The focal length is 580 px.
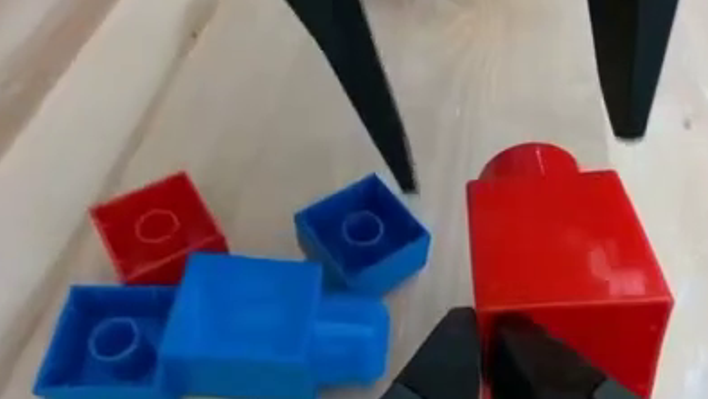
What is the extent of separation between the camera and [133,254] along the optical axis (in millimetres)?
183

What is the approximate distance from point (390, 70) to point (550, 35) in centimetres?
8.6

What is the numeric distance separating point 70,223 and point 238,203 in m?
0.058

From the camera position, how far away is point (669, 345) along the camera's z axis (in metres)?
0.180

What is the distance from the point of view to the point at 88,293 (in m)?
0.173

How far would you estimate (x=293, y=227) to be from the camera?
0.701ft

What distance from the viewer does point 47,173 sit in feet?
0.760

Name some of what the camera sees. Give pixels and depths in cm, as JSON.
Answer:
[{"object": "scattered blocks", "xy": [232, 324], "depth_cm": 15.6}, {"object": "red block", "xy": [566, 281], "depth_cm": 9.6}]

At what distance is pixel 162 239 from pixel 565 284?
5.16 inches

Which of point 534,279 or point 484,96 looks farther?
point 484,96

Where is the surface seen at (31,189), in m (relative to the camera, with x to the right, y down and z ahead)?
(-0.117, -0.003, 0.227)

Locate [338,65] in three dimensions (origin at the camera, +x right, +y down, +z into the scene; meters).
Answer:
(-0.003, -0.030, 0.135)

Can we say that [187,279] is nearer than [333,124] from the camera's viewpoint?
Yes

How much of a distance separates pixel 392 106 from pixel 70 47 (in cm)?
19.9

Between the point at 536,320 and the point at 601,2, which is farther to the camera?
the point at 601,2

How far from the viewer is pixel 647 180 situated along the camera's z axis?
0.737ft

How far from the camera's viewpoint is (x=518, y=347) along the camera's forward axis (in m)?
0.083

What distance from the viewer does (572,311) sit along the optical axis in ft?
0.306
